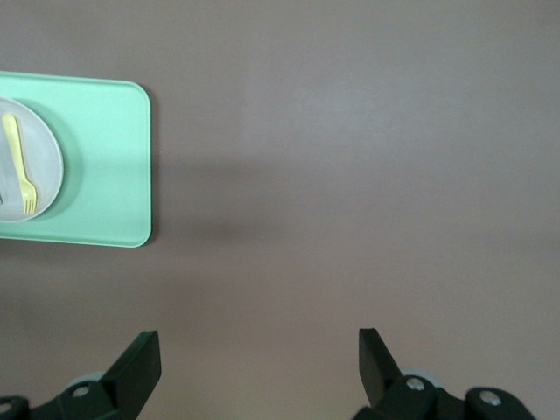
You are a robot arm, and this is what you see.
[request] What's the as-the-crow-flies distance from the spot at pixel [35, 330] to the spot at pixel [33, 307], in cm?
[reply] roughly 4.6 centimeters
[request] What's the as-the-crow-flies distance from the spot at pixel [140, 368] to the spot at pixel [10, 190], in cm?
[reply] roughly 58.9 centimeters
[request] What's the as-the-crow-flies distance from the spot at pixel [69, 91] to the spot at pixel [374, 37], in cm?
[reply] roughly 47.6 centimeters
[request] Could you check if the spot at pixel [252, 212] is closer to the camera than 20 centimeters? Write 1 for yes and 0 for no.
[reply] 0
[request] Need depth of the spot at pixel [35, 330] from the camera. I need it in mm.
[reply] roughly 612 millimeters
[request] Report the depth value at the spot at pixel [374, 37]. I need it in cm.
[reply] roughly 50.2 centimeters
